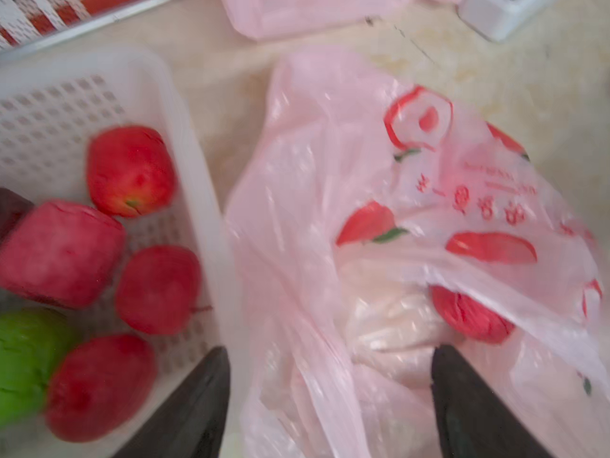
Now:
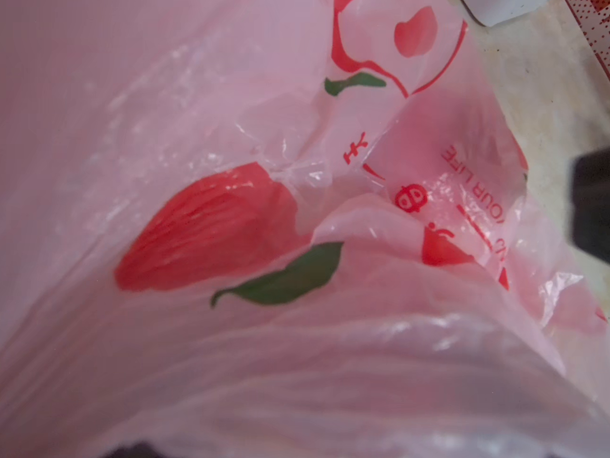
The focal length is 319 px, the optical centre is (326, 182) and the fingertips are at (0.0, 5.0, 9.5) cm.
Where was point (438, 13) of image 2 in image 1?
[437, 106]
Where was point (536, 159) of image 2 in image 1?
[559, 127]
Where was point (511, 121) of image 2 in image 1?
[532, 106]
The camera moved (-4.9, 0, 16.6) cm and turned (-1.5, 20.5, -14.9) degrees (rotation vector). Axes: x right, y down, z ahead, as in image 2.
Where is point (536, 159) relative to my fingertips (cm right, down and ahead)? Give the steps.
Match in image 1: (559, 127)
Lens distortion: small
Without the rotation = (559, 127) rotated by (1.5, -20.5, 14.9) degrees = (422, 167)
Parallax in x = 422 - 536 = -114 px
Pixels from centre = 422 - 326 = 96 px
Depth = (focal length * move right - pixels from centre * move ahead) / parallax = (319 * (-4.9) - 96 * 16.6) / (-114) = (-1563.1 - 1593.6) / (-114) = -3156.7 / (-114) = 27.7 cm
Right of the camera ≈ 18.3 cm
Down from the camera ≈ -1.8 cm
From the fingertips = (right, down, depth) - fingertips = (18.3, -1.8, 27.7) - (0.0, 5.0, 9.5) = (18.3, -6.8, 18.2) cm
Would the fingertips close on that exact spot? no
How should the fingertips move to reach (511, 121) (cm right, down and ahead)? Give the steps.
Match in image 1: (532, 106)
Lens distortion: small
Without the rotation = (532, 106) rotated by (1.5, -20.5, 14.9) degrees = (408, 143)
Parallax in x = 408 - 511 = -103 px
Pixels from centre = 408 - 326 = 82 px
Depth = (focal length * move right - pixels from centre * move ahead) / parallax = (319 * (-4.9) - 82 * 16.6) / (-103) = (-1563.1 - 1361.2) / (-103) = -2924.3 / (-103) = 28.4 cm
Right of the camera ≈ 16.5 cm
Down from the camera ≈ -5.0 cm
From the fingertips = (right, down, depth) - fingertips = (16.5, -5.0, 28.4) - (0.0, 5.0, 9.5) = (16.5, -10.0, 18.9) cm
Would the fingertips close on that exact spot? no
